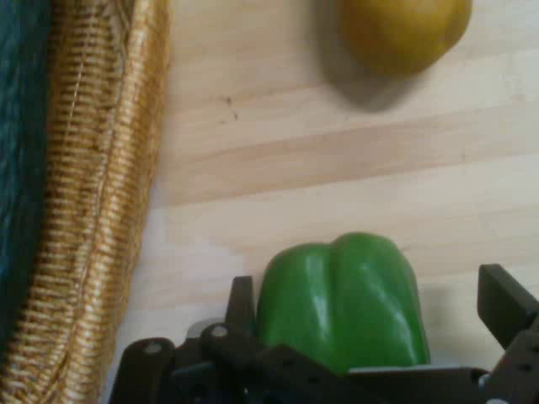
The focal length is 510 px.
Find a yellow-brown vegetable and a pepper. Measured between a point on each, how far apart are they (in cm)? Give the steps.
Yellow-brown vegetable: pixel (404, 29), depth ~ 19.5 cm
Pepper: pixel (341, 298), depth ~ 18.8 cm
Offset in the image plane ~ 10.4 cm
Depth offset = 19.5 - 18.8 = 0.7 cm
Distance = sqrt(offset in the image plane**2 + depth offset**2) = sqrt(10.4**2 + 0.7**2) = 10.4 cm
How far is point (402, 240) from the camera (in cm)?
23.3
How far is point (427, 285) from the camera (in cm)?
22.9
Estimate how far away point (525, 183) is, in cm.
22.9
